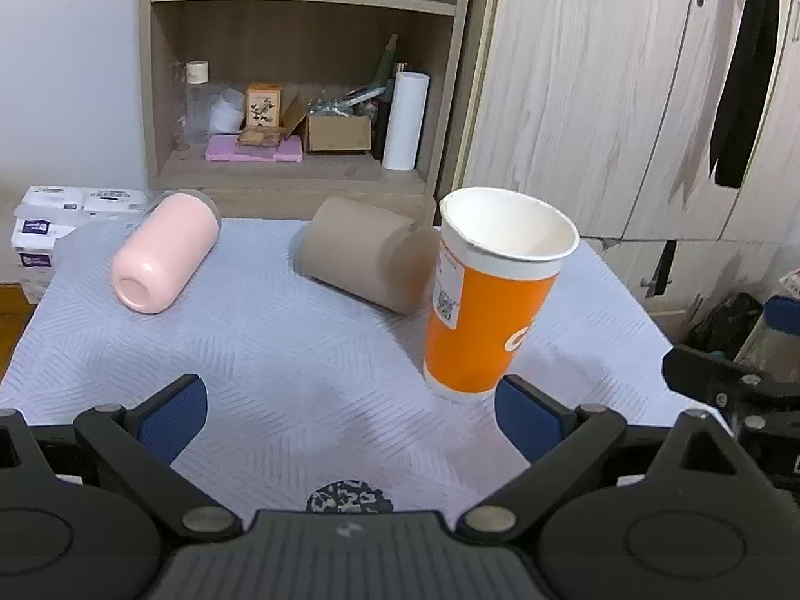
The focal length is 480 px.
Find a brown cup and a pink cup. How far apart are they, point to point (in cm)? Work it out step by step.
Brown cup: at (366, 254), depth: about 37.4 cm
Pink cup: at (164, 260), depth: about 34.8 cm
Difference in the image plane: about 15.3 cm
Depth difference = 37.4 - 34.8 = 2.6 cm
Straight-line distance = sqrt(difference in the image plane^2 + depth difference^2) = sqrt(15.3^2 + 2.6^2) = 15.5 cm
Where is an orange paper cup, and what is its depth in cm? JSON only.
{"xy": [488, 296], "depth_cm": 26.3}
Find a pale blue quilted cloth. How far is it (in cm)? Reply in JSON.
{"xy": [276, 360], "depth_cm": 34.6}
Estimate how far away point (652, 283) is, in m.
0.944
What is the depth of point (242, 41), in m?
0.876
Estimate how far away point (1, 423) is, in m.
0.076
